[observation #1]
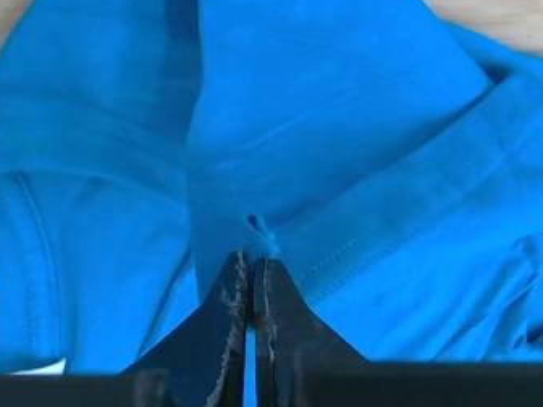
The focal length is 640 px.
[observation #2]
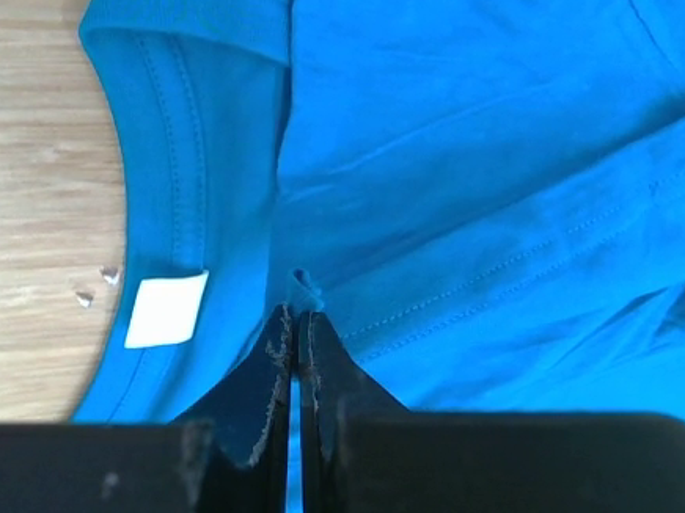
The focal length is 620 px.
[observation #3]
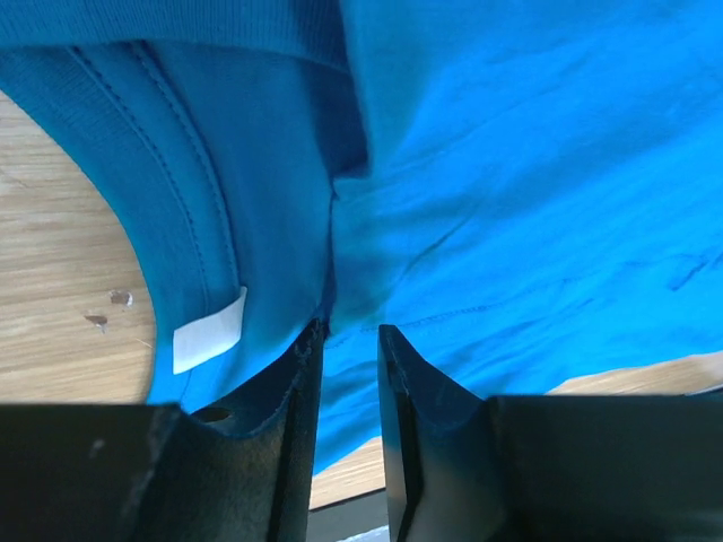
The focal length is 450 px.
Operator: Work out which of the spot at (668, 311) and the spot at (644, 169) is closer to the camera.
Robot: spot at (644, 169)
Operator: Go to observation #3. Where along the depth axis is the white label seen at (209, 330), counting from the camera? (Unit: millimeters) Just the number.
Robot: 128
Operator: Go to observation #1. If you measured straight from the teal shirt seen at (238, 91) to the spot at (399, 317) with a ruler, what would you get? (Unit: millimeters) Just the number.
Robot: 126
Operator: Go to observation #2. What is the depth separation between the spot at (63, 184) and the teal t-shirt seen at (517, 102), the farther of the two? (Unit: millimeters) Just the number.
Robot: 32
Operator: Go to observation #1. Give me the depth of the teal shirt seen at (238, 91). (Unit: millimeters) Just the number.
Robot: 218
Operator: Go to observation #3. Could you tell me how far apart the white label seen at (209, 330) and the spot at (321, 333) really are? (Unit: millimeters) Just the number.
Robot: 32
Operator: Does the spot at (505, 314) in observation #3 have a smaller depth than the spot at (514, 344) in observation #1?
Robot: Yep.
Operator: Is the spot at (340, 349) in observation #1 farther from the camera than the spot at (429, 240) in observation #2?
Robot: Nope.
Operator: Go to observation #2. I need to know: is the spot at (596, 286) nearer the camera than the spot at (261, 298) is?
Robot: Nope.
